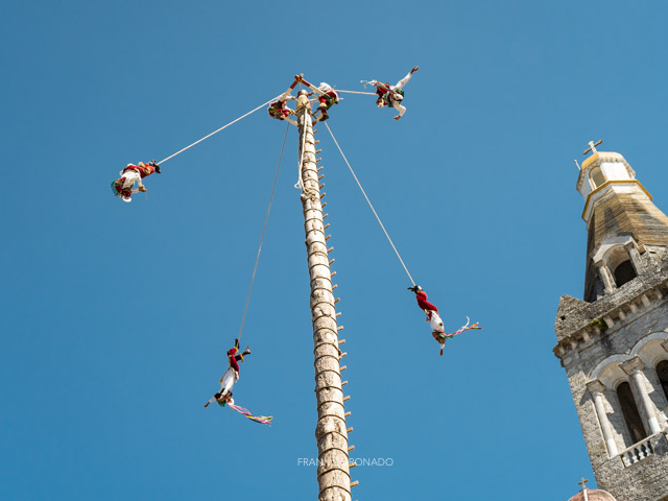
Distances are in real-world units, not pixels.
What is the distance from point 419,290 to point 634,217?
2390cm

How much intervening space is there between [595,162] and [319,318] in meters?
31.5

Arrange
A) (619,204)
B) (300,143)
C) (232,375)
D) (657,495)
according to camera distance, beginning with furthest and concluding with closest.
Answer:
1. (619,204)
2. (657,495)
3. (300,143)
4. (232,375)

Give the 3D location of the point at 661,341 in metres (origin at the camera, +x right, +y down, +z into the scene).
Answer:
(11.12, 3.10, 30.16)

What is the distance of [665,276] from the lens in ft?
103

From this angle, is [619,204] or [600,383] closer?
[600,383]

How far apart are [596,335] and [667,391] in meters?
3.09

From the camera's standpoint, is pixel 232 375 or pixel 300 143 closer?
pixel 232 375

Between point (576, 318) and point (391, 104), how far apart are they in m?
16.2

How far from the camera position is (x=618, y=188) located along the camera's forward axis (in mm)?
40212

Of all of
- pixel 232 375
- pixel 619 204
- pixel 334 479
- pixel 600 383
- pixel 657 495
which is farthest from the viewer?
pixel 619 204

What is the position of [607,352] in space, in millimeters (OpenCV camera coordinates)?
(9721, 3610, 31518)

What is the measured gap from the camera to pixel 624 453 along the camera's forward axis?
2813cm

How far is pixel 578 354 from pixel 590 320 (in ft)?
4.37

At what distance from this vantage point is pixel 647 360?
3057cm

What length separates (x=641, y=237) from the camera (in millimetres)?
35221

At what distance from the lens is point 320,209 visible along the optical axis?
16598 mm

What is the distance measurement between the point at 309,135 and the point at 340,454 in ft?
26.2

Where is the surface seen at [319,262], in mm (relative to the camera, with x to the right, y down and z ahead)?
(-242, 206, 15340)

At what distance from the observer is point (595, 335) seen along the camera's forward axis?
32224 mm

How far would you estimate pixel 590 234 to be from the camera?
129 ft

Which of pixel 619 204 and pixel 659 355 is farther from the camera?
pixel 619 204

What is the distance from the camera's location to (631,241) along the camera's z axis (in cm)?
3485
